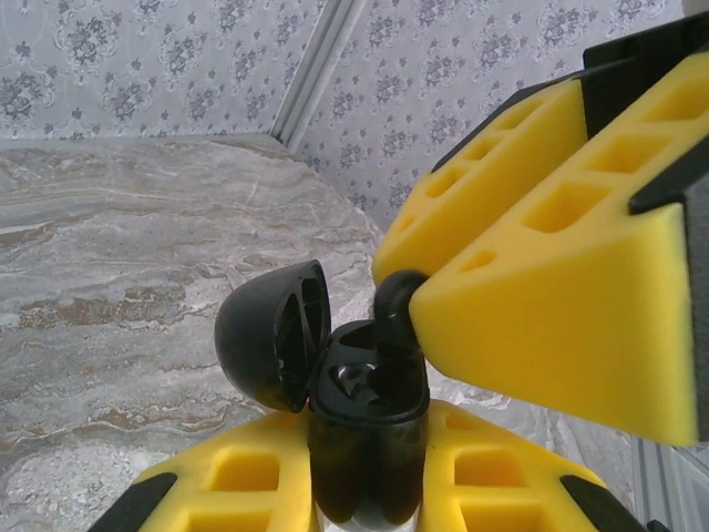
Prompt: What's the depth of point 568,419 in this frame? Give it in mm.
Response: The camera is 543 mm from point 568,419.

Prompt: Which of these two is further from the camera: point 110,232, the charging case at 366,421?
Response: That would be point 110,232.

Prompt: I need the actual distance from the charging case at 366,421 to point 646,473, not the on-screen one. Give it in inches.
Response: roughly 25.2 in

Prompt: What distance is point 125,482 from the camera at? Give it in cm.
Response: That's 25.5 cm.

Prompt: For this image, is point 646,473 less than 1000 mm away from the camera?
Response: Yes

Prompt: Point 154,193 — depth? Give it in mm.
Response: The camera is 471 mm from point 154,193.

